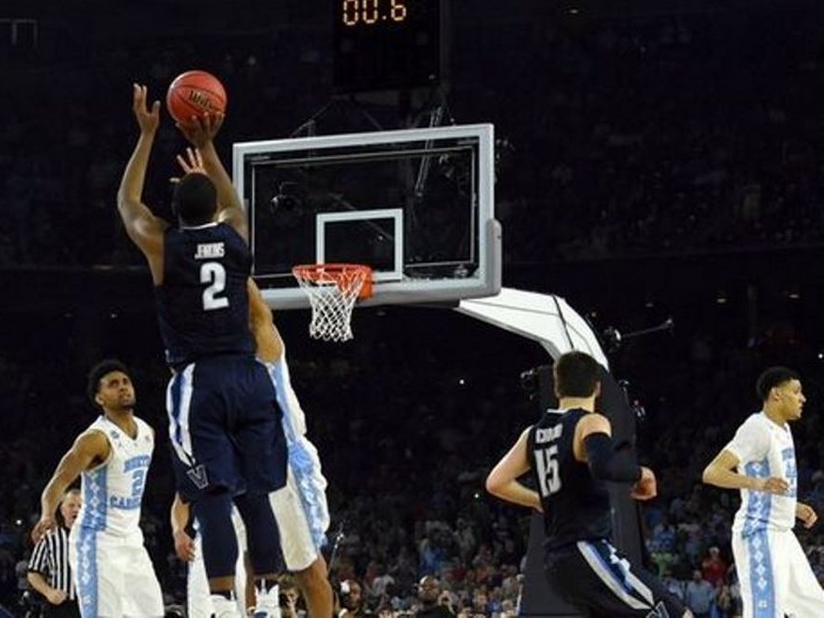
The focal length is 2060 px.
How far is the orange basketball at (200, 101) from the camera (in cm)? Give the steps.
Endpoints: (165, 98), (227, 98)
True size ≈ 29.2 cm
Size in the image = 227 - 165 = 62 px
Distance from the camera = focal length * true size / size in the image = 2060 * 29.2 / 62 = 970.2 cm
